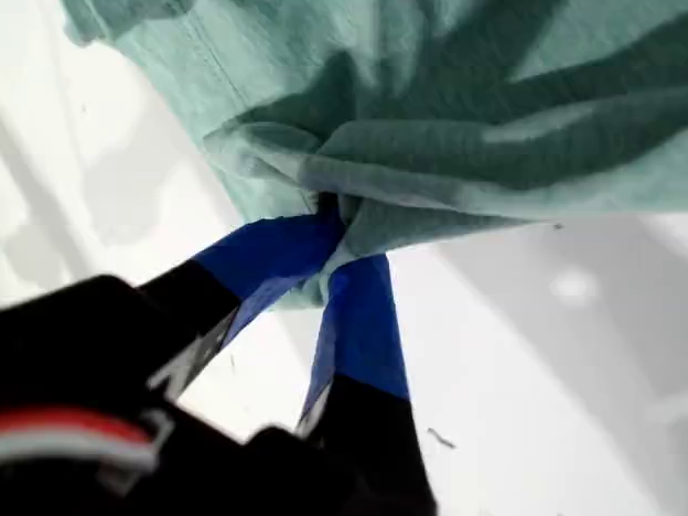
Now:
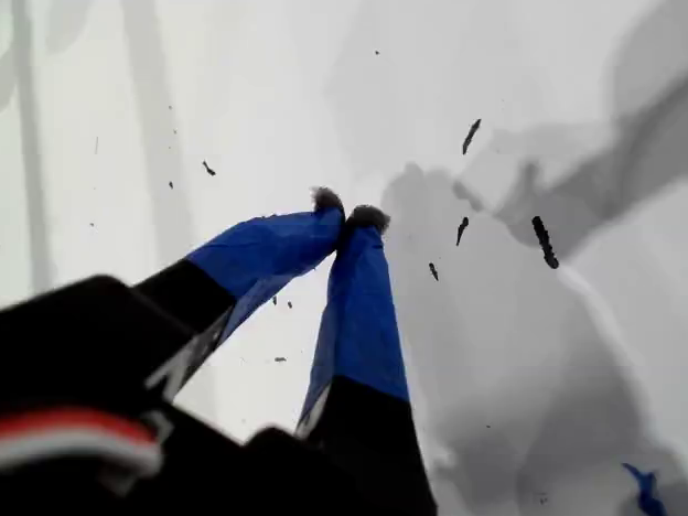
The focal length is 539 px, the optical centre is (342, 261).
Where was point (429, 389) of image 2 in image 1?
out of view
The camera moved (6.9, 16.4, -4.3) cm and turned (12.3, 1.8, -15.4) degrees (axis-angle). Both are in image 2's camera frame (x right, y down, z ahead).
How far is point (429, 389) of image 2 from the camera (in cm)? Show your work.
Match in image 1: out of view, so can't triangulate
Depth ≈ 17.2 cm
